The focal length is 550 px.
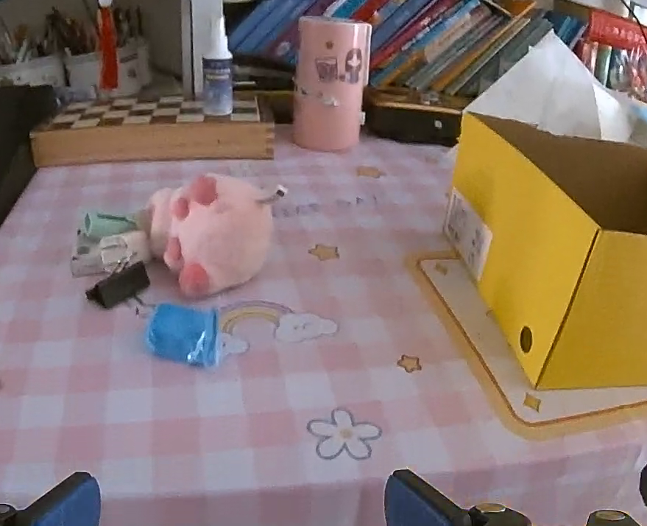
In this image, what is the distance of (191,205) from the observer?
0.363 meters

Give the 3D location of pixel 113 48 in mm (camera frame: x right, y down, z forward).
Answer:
(-268, -297, 666)

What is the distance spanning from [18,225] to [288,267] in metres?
0.259

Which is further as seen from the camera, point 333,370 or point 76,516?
point 333,370

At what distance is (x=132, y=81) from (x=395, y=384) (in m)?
0.709

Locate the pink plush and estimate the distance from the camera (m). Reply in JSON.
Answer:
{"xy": [216, 230], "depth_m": 0.358}

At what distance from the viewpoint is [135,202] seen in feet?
1.641

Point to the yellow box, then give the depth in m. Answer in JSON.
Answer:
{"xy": [610, 260], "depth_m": 0.279}

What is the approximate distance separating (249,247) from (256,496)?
0.175 metres

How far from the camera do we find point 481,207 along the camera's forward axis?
42.1 cm

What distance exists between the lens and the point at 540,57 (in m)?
0.801

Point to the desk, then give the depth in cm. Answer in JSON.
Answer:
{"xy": [168, 415], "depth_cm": 28.0}

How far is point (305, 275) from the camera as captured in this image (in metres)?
0.413

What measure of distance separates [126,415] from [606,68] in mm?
976

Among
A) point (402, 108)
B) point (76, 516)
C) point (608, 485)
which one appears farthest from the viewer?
point (402, 108)

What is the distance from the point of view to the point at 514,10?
2.650 feet

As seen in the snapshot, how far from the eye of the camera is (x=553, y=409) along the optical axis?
31.5cm

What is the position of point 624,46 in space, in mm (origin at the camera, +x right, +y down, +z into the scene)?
(573, -422, 873)

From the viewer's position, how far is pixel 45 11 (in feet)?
2.677
